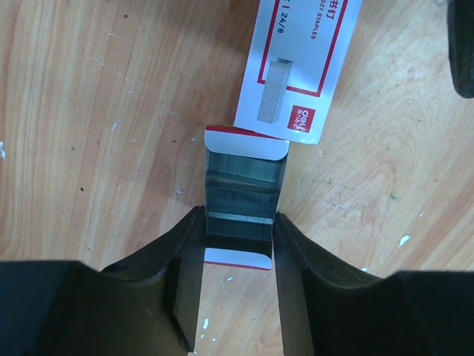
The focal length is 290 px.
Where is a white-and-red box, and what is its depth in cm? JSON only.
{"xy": [305, 33], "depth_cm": 11.2}
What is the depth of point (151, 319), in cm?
5.8
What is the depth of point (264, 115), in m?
0.125
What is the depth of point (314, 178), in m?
0.143
